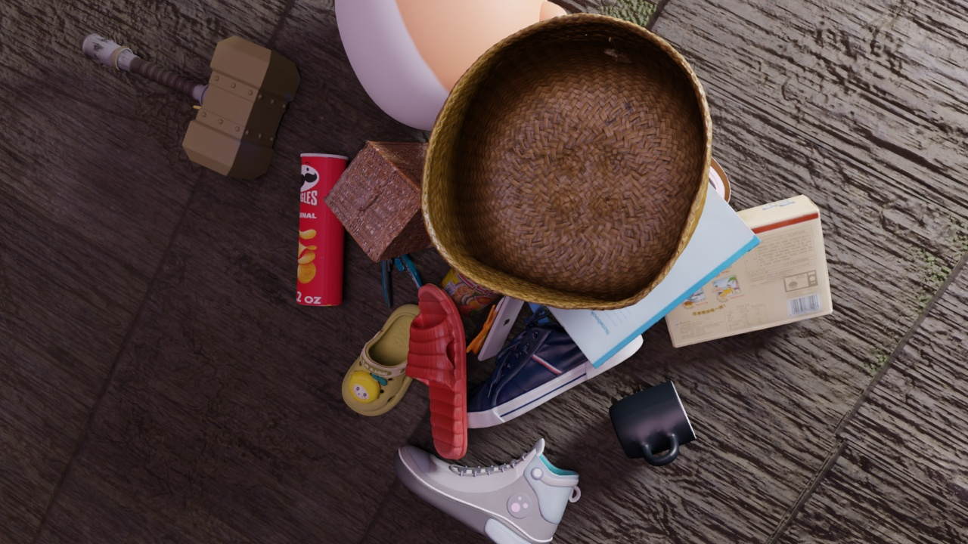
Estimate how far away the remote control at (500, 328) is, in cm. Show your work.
Edge pixels: (511, 297), (482, 361)
Actual size across the line of sight: about 9.8 cm
Size in pixels = sqrt((511 - 482)^2 + (361 - 297)^2) = 70 px
Focal length: about 690 px
Depth = focal length * actual size / size in pixels = 690 * 9.8 / 70 = 96.6 cm
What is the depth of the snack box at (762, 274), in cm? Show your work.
Edge pixels: (664, 317), (829, 280)
Actual size across the line of sight: about 22.0 cm
Size in pixels = sqrt((829 - 664)^2 + (317 - 280)^2) = 169 px
Depth = focal length * actual size / size in pixels = 690 * 22.0 / 169 = 89.8 cm
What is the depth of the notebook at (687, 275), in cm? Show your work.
Edge pixels: (573, 340), (736, 212)
Actual size across the line of sight: about 25.9 cm
Size in pixels = sqrt((736 - 573)^2 + (340 - 212)^2) = 207 px
Depth = focal length * actual size / size in pixels = 690 * 25.9 / 207 = 86.3 cm
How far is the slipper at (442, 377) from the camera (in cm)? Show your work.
Edge pixels: (435, 285), (439, 455)
Actual size across the line of sight: about 23.6 cm
Size in pixels = sqrt((439 - 435)^2 + (455 - 285)^2) = 170 px
Depth = focal length * actual size / size in pixels = 690 * 23.6 / 170 = 95.8 cm
